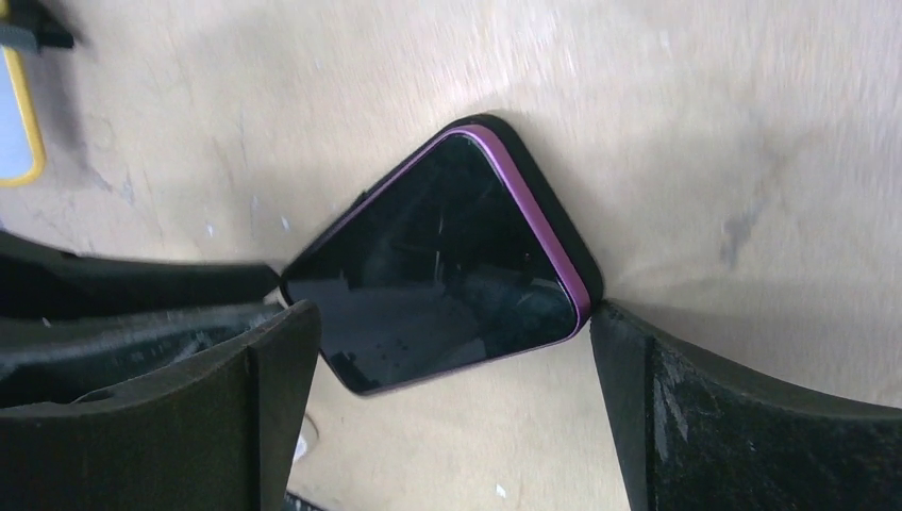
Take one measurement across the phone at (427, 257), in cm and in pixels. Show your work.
Real span ≈ 7.4 cm
Endpoints: (378, 182), (494, 358)
Span in the image = √((494 - 378)² + (358 - 182)²) = 211 px
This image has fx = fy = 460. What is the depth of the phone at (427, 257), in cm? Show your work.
Depth = focal length · real span / span in the image = 460 · 7.4 / 211 = 16.1 cm
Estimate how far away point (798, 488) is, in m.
0.061
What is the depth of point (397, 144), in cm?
16.6
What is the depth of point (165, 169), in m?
0.261
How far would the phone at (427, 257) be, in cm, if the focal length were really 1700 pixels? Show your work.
Depth = focal length · real span / span in the image = 1700 · 7.4 / 211 = 59.6 cm
